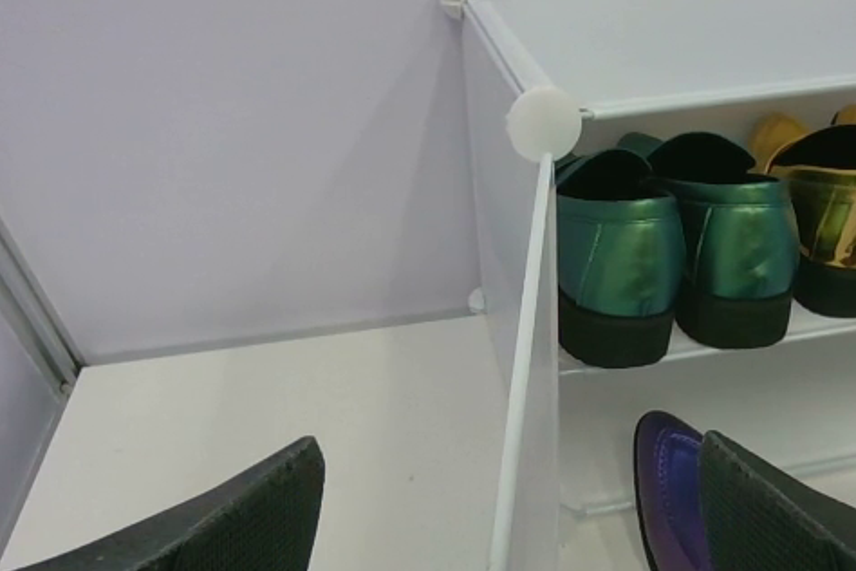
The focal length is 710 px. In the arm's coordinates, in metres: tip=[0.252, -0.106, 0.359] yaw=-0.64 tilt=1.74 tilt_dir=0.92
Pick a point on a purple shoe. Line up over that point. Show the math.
Purple shoe: pixel (669, 447)
Spot straight below the gripper: below the picture
Gap right in the picture: about 0.111 m
Gap up in the picture: about 0.258 m
Picture right, in the arm's axes = (cos(yaw), sin(yaw)) = (cos(-0.64), sin(-0.64)) = (0.802, -0.597)
Picture up, in the arm's axes = (-sin(yaw), cos(yaw)) = (0.597, 0.802)
Move = gap right * picture right + gap up * picture up = 0.111 * (0.802, -0.597) + 0.258 * (0.597, 0.802) = (0.243, 0.141) m
Goal = tip + move = (0.252, -0.106) + (0.243, 0.141) = (0.495, 0.035) m
Distance to move = sqrt(0.243^2 + 0.141^2) = 0.281 m
Lined up already (within 0.02 m)? 0.281 >= 0.02, so no
